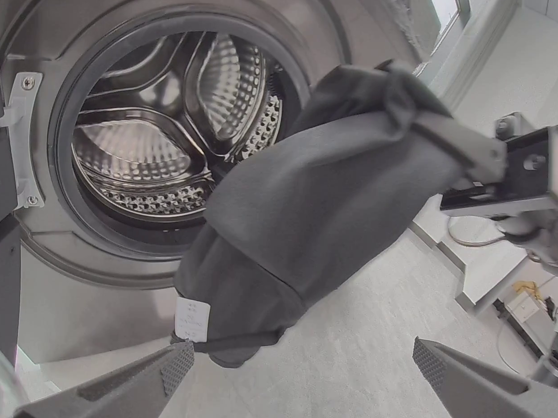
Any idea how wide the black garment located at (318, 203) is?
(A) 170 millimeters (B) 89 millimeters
B

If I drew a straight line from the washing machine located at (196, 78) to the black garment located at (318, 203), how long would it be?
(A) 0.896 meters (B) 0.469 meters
B

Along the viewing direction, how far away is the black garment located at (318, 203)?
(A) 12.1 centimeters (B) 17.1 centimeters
A

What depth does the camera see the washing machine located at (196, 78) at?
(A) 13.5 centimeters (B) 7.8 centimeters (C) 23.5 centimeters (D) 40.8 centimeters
D

